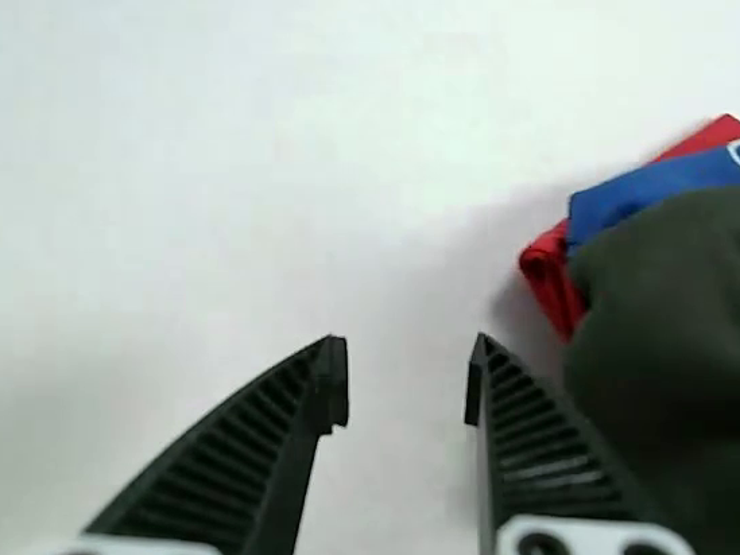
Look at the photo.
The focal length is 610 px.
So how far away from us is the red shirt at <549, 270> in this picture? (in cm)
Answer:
~24.1 centimeters
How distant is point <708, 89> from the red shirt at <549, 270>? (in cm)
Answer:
~15.2 centimeters
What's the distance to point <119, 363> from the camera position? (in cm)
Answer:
~24.1 centimeters
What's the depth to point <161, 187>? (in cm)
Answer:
~26.3 centimeters
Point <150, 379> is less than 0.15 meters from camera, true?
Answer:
No
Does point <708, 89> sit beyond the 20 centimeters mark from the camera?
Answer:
Yes
